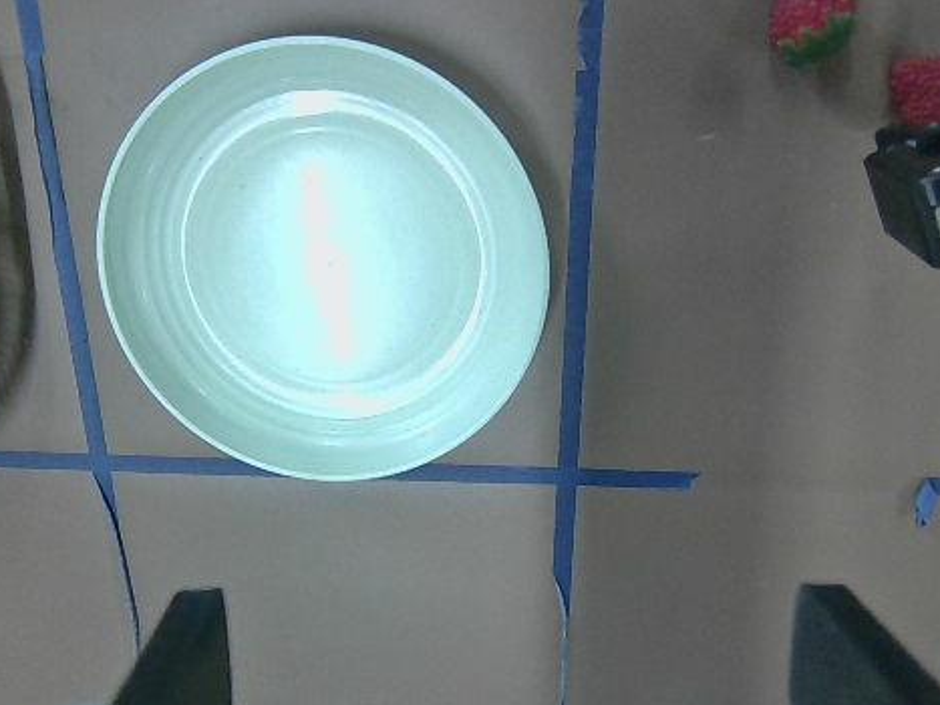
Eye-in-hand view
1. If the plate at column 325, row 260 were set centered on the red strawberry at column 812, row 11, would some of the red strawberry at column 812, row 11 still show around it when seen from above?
No
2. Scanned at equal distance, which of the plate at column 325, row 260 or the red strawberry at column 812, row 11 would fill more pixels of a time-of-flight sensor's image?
The plate
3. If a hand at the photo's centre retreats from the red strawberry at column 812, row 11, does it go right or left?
Left
